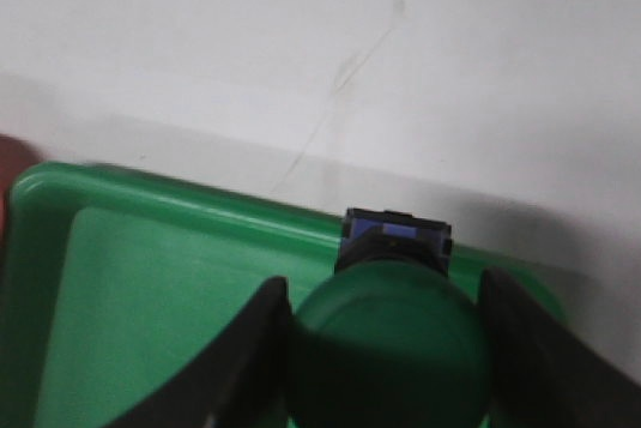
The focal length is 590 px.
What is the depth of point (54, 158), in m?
0.287
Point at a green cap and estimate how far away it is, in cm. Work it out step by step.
Pixel: (388, 363)
Endpoints: (288, 359), (489, 359)
Size in the image = 489 - 288 = 201 px
True size ≈ 3.2 cm
Depth = focal length * true size / size in the image = 590 * 3.2 / 201 = 9.4 cm
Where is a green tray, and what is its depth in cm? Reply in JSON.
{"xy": [181, 208], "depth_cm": 25.2}
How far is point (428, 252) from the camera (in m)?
0.117
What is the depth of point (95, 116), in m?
0.285
